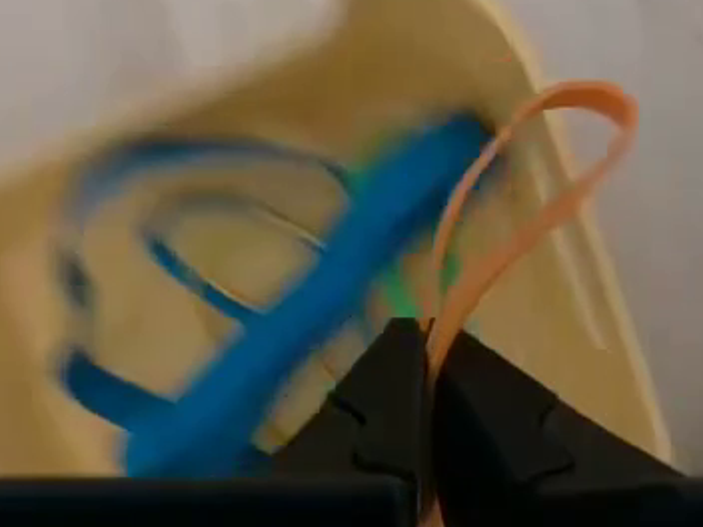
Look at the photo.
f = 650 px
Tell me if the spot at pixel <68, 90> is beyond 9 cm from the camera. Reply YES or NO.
YES

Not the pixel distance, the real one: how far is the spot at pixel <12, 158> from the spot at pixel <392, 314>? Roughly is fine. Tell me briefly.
~15 cm

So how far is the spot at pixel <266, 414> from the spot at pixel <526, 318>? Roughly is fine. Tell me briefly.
About 8 cm, straight-line.

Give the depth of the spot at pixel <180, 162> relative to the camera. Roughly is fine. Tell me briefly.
I'd estimate 21 cm.

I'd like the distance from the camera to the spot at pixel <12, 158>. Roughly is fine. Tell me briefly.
23 cm, roughly.

